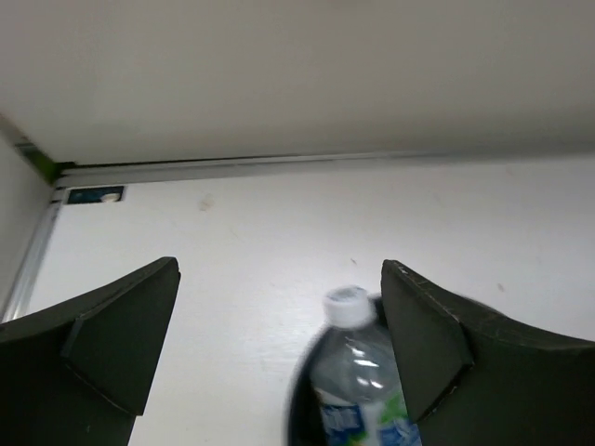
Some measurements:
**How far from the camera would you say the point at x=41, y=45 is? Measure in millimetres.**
482

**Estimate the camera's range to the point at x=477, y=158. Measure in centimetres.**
61.8

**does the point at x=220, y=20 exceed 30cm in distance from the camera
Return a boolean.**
True

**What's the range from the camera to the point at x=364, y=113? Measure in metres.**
0.583

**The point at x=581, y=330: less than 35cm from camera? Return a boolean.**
False

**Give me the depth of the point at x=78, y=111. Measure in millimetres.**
580

